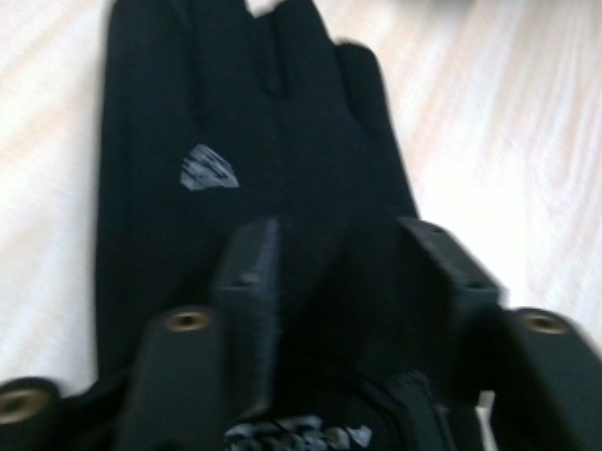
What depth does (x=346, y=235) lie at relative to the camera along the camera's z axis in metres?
0.145

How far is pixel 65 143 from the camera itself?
6.13 inches

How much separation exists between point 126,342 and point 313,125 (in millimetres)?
101

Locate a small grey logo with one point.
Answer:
[210,168]

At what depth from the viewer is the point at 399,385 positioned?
0.112m

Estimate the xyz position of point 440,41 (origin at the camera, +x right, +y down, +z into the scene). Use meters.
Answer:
(0.067, -0.088, 0.202)

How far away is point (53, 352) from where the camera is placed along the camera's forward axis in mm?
130

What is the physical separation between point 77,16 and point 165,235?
0.380ft

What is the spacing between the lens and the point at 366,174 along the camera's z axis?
160 millimetres

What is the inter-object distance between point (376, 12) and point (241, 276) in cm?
17.5

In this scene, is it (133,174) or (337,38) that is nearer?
(133,174)

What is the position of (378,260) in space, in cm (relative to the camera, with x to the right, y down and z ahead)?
(2.6, 1.2, 14.3)

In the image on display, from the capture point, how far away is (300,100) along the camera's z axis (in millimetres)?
168

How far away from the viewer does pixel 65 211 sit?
14.6 centimetres

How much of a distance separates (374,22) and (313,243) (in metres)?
0.123

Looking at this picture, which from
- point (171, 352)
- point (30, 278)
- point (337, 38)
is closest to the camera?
point (171, 352)

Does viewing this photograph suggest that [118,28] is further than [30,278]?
Yes

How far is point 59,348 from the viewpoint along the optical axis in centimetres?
13.1
